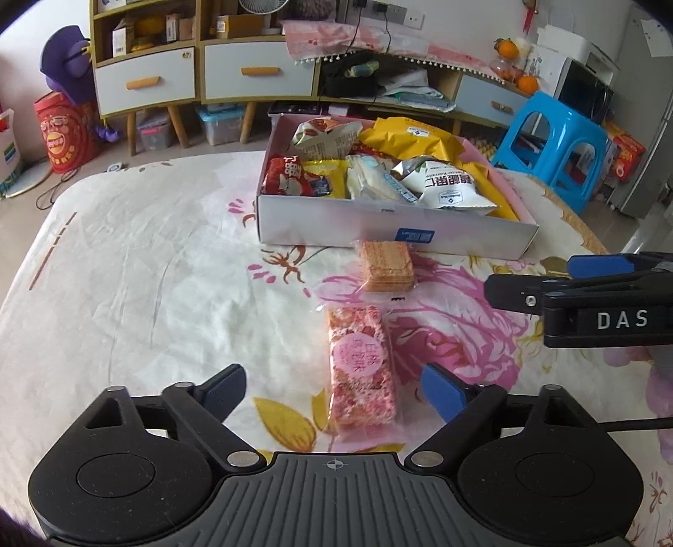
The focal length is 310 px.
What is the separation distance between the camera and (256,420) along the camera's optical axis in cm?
16.0

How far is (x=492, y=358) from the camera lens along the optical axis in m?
0.200

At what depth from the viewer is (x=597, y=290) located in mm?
92

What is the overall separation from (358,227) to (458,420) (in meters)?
0.184

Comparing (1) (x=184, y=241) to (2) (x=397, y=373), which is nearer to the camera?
(2) (x=397, y=373)

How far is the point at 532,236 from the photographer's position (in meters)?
0.253

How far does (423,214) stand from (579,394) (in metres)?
0.196

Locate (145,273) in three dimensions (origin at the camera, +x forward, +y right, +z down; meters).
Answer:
(0.214, -0.151, -0.014)

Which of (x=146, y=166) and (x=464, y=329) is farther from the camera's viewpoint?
(x=146, y=166)

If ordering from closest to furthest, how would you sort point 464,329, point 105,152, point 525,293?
1. point 525,293
2. point 464,329
3. point 105,152

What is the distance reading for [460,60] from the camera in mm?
883

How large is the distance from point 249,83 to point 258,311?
3.140ft

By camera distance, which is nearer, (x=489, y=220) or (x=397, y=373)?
(x=397, y=373)

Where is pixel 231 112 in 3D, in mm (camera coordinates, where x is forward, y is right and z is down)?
(937, -374, -632)

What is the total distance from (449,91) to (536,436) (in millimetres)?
1299

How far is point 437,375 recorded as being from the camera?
0.122 meters

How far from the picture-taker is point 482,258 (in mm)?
271

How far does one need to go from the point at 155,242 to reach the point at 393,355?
21.2 cm

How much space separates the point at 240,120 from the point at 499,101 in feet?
3.404

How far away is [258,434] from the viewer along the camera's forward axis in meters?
0.155

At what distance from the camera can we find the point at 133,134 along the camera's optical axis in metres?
0.867

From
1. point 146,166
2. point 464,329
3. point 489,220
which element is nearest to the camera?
point 464,329

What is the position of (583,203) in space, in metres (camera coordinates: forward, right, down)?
(0.950, 1.002, -0.356)
